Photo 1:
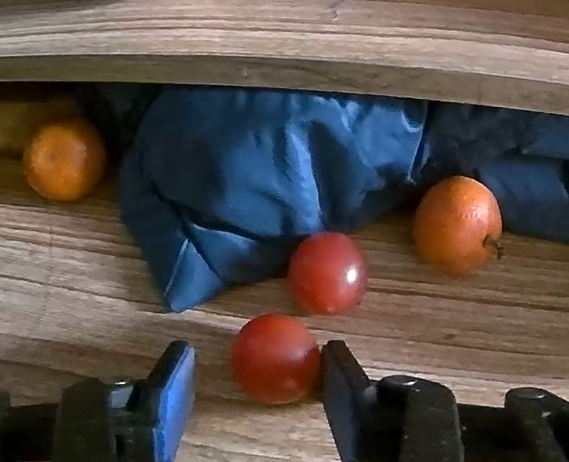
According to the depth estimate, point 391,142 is 6.7 inches from the camera.
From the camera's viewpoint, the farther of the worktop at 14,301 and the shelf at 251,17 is the worktop.
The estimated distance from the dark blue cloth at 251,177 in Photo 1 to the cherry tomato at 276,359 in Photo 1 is 2.2 inches.
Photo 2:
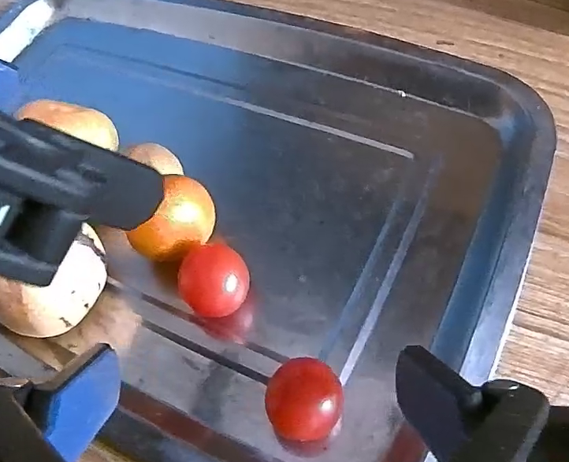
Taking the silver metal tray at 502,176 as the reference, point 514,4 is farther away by 2.5 inches.
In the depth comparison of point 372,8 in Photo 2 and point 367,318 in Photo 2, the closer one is point 367,318 in Photo 2.
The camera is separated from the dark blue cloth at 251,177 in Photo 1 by 6.9 inches.
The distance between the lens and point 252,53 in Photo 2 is 11.1 inches.
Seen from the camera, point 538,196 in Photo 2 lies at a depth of 8.2 inches.
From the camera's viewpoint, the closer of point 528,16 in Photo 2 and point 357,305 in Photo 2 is point 357,305 in Photo 2.
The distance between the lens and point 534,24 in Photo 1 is 6.1 inches.
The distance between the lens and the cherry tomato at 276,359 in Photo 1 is 6.1 inches.
